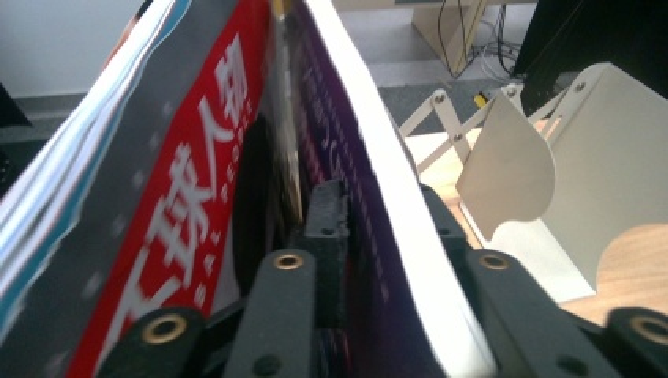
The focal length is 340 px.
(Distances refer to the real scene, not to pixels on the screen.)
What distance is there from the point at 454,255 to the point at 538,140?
23.1 cm

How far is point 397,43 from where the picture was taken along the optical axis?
74.70 inches

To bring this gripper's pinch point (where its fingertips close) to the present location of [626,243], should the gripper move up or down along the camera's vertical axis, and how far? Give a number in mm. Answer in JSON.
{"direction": "down", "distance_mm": 53}

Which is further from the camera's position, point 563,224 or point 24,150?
point 24,150

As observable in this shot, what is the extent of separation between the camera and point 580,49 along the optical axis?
130.5 cm

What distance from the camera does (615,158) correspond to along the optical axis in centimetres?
29.8

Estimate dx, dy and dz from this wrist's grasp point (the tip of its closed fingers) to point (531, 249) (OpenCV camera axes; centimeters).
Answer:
(20.1, 5.7, 25.0)

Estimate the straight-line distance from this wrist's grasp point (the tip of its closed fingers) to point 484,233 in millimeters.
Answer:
280

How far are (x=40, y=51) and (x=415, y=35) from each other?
1.741 meters

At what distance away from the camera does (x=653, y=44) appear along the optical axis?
3.894 feet

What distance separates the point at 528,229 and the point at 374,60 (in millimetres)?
1572

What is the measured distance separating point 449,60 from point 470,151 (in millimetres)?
1585

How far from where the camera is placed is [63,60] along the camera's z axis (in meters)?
1.306

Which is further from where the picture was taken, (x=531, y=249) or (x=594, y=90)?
(x=531, y=249)

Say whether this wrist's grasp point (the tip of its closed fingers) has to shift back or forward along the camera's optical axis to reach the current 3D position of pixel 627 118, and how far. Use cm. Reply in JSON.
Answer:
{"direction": "forward", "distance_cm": 17.0}

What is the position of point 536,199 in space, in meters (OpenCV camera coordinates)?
(0.162, 0.008, 0.273)

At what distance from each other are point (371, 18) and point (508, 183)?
2.059 metres

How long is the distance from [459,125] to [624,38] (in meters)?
1.459

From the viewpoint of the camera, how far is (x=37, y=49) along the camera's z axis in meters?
1.260

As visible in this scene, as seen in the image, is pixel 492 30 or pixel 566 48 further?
pixel 492 30

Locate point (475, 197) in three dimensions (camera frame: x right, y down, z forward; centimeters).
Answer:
(14.7, 0.9, 35.7)

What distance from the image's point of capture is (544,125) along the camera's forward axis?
1.132 ft

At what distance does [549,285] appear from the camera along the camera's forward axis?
13.28 inches

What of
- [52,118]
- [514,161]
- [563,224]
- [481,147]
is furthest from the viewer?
[52,118]

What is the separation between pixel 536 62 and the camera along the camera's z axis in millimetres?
1363

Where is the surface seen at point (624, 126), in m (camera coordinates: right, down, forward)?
(0.245, -0.053, 0.287)

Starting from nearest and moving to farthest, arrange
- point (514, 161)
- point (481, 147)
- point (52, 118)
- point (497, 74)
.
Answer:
point (514, 161) → point (481, 147) → point (52, 118) → point (497, 74)
